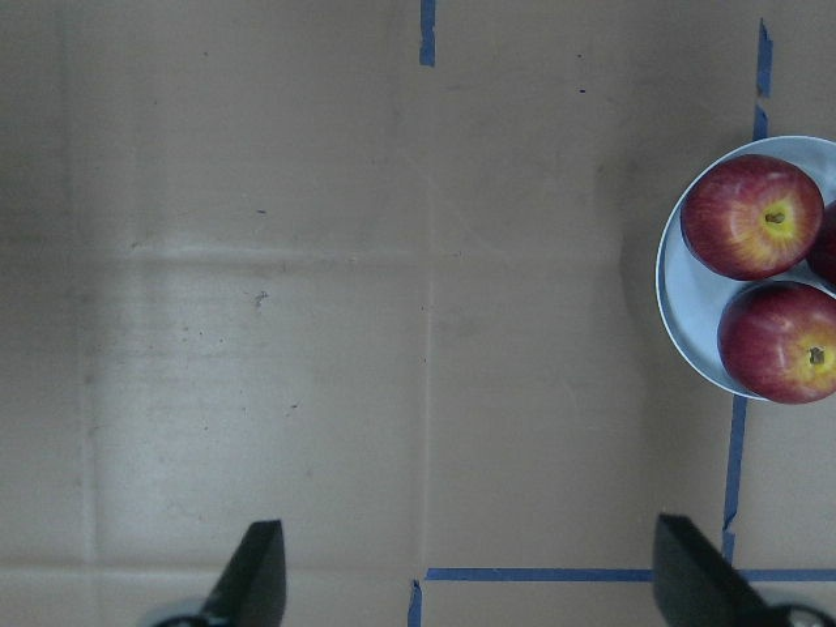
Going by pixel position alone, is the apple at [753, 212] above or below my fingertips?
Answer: above
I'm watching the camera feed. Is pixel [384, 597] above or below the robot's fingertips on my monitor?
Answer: below
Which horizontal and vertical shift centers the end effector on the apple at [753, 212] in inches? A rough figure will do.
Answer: right 7 inches, then up 4 inches
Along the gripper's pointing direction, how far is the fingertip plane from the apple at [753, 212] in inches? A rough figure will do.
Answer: 8 inches
